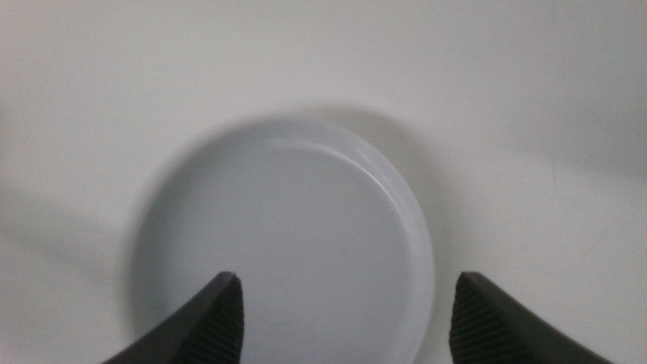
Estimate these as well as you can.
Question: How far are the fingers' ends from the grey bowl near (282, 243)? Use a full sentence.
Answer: The separation between the fingertips and the grey bowl near (282, 243) measures 14.8cm.

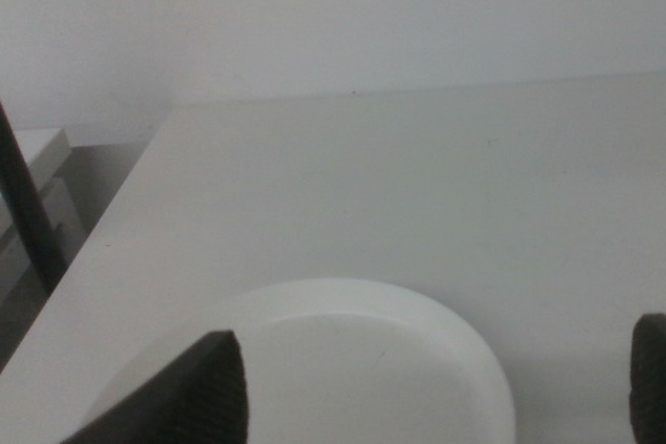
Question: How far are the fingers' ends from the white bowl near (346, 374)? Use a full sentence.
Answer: The separation between the fingertips and the white bowl near (346, 374) measures 20.4cm.

